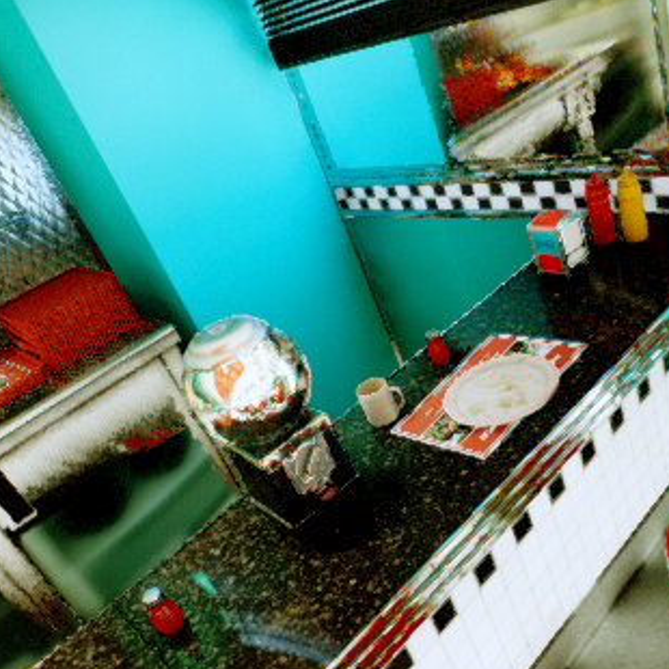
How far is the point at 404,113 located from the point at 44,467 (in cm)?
211

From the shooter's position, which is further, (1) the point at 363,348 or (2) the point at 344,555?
(1) the point at 363,348

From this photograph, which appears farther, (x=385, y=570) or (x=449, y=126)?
(x=449, y=126)

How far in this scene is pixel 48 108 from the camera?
3.19 m

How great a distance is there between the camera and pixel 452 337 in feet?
6.79

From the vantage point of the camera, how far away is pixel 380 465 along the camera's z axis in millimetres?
1655

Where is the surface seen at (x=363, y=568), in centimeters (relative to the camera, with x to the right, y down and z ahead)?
(6, 48, 138)

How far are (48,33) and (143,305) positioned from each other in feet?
4.45

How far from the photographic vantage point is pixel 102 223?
3.54 meters

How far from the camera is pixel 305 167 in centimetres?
363

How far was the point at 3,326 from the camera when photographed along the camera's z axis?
3444mm

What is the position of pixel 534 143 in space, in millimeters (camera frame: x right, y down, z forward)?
(780, -729, 2632)

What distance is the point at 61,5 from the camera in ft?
9.57

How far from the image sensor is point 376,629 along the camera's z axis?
4.09 ft

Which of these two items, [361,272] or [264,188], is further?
[361,272]

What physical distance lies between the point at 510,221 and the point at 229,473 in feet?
5.87

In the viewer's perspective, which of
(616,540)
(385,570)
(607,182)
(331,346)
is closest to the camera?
(385,570)

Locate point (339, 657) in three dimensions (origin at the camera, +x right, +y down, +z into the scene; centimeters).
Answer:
(1, 58, 120)

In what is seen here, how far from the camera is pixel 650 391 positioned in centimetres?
215

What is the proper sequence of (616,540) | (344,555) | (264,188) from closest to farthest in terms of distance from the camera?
(344,555)
(616,540)
(264,188)

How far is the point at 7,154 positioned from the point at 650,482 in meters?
3.19

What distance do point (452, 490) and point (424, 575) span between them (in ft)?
0.73

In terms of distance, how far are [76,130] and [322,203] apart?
1190 millimetres
